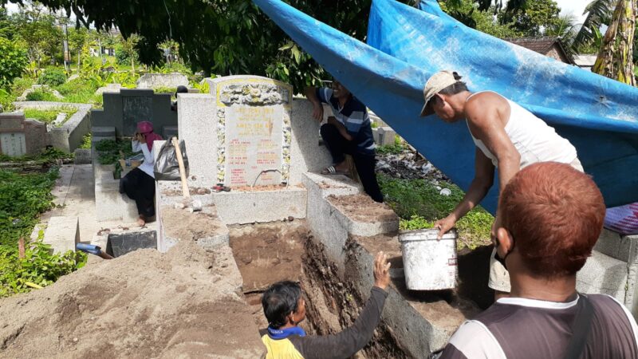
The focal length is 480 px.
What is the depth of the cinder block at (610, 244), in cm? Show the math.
Edges: (596, 242), (629, 254)
True span ~ 28.1 cm
Span in the image = sqrt((629 - 596)**2 + (254 - 242)**2) = 35 px
Depth = focal length * true span / span in the image = 480 * 28.1 / 35 = 385.4 cm
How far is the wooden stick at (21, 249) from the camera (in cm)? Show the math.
Edges: (21, 237), (22, 258)
True span ~ 19.5 cm
Span in the image = sqrt((22 - 21)**2 + (258 - 237)**2) = 21 px
Depth = focal length * true span / span in the image = 480 * 19.5 / 21 = 445.7 cm
